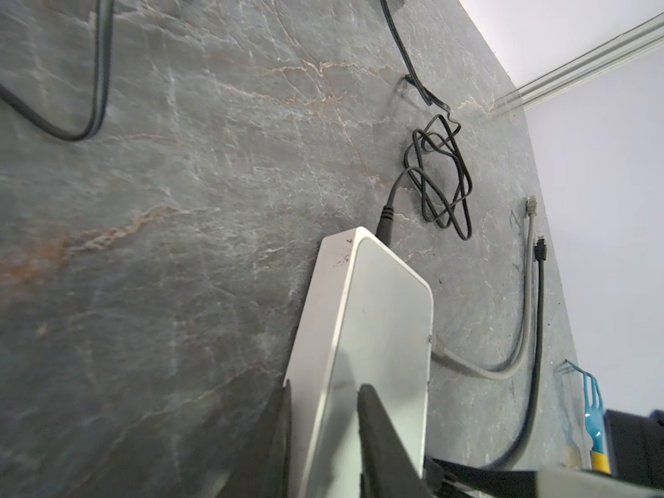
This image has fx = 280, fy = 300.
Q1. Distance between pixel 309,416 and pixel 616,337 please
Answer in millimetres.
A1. It's about 706 millimetres.

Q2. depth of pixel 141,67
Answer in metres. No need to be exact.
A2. Around 0.09 metres.

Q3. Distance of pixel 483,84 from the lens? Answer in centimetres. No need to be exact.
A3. 40 centimetres or so.

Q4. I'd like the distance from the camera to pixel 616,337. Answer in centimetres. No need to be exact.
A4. It's about 54 centimetres away.

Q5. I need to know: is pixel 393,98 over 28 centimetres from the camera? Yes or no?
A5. no

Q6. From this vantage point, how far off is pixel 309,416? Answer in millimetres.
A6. Estimated at 89 millimetres.

